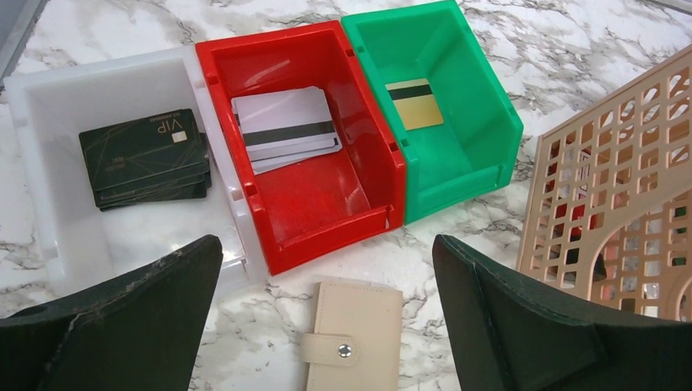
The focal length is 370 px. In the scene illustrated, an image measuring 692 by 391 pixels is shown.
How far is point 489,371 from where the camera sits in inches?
3.75

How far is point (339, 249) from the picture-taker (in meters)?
0.331

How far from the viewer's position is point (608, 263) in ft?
1.143

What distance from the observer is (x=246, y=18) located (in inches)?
15.05

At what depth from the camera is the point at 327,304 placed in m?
0.297

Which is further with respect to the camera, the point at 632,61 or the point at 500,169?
the point at 632,61

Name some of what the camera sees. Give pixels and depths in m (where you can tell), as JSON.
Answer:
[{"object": "green tray", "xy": [483, 134], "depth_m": 0.350}, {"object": "white tray", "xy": [44, 142], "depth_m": 0.236}, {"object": "red tray", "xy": [322, 219]}]

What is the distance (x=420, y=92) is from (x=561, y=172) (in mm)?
163

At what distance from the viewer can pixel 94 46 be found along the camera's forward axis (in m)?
0.336

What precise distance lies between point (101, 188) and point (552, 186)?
0.414 metres

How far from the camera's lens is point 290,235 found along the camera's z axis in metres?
0.320

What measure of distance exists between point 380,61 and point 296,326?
267 millimetres

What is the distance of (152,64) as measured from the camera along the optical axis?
0.261 metres

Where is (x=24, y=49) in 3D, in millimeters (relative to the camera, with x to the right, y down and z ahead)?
(-286, -130, 323)

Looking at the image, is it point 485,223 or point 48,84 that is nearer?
point 48,84

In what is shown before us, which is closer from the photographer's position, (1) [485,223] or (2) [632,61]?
(1) [485,223]

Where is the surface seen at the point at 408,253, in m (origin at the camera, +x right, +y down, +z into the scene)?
(0.059, 0.055, 0.344)

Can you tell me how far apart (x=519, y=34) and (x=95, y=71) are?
1.522 feet
